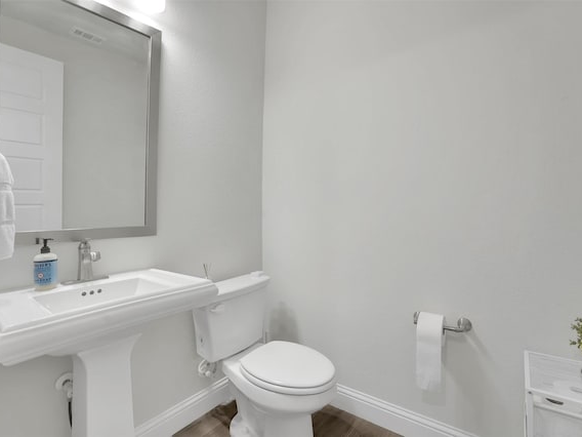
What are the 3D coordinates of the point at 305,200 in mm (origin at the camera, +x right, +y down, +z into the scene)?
(92, -111, 1978)

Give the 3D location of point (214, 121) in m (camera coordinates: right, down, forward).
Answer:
(-0.44, -0.55, 1.82)

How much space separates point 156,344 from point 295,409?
29.4 inches

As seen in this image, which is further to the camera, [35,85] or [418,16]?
[418,16]

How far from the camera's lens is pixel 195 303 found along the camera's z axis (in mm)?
1209

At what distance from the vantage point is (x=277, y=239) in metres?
2.11

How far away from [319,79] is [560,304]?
1.62m

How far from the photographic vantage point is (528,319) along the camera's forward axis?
135 cm

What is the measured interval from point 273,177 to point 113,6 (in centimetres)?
118

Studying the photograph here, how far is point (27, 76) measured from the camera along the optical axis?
116 cm

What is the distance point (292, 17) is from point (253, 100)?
1.86ft

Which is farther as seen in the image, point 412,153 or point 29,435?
point 412,153

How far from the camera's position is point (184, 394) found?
1683 millimetres

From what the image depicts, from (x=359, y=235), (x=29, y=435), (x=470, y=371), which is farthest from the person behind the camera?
(x=359, y=235)

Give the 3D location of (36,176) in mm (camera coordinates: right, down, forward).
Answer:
(-963, -157, 1204)

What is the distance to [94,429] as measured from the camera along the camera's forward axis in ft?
3.67

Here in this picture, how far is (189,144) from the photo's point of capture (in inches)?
66.5

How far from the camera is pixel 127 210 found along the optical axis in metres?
1.45

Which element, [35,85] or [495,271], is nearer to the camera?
[35,85]

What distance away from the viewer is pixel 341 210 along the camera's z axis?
6.03ft

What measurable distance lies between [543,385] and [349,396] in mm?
1011

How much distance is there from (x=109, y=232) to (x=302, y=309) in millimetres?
1187

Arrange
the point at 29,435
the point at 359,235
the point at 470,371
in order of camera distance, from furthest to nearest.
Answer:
the point at 359,235
the point at 470,371
the point at 29,435
